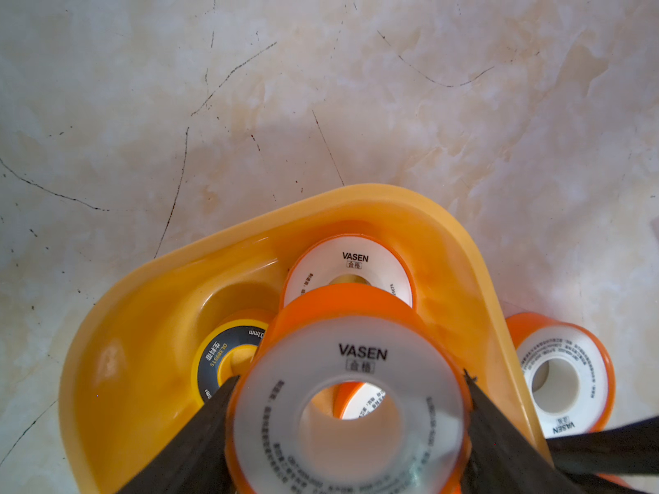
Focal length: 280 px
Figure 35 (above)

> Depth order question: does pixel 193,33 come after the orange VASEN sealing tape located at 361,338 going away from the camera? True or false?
true
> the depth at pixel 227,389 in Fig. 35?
3.5 inches
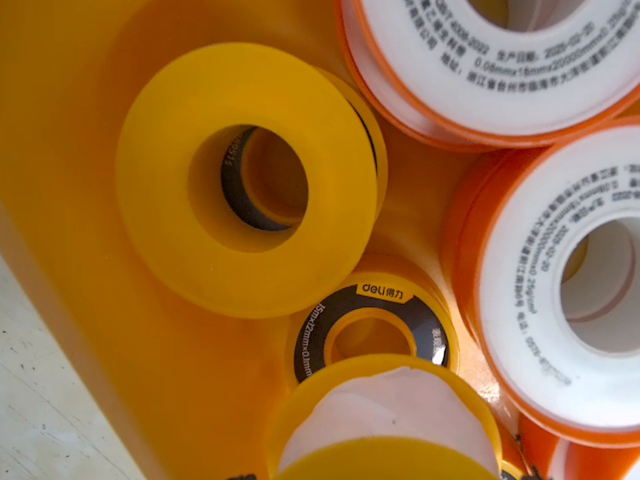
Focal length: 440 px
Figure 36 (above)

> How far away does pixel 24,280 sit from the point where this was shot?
3.5 inches
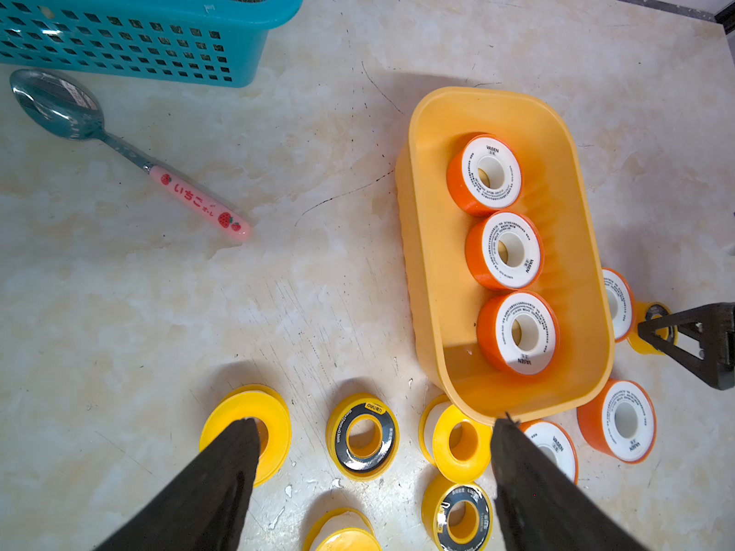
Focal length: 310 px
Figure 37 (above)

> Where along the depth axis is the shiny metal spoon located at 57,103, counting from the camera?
8.1 inches
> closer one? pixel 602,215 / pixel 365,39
pixel 365,39
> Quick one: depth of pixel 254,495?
8.9 inches
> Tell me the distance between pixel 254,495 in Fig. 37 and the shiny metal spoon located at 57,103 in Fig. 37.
11.4 inches
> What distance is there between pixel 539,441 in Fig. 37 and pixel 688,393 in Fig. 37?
9.3 inches
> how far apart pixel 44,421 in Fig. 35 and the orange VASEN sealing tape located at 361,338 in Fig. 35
7.8 inches
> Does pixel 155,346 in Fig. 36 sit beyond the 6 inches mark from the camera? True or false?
false
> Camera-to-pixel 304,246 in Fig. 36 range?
4.1 inches
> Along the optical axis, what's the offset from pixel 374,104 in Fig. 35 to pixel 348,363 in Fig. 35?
-3.6 inches
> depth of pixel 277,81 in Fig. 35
6.3 inches
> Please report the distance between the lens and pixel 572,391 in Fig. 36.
3.7 inches
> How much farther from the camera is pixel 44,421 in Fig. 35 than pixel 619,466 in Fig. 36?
2.3 inches
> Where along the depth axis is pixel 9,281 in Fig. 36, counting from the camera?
6.3 inches
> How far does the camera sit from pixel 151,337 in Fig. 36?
4.2 inches
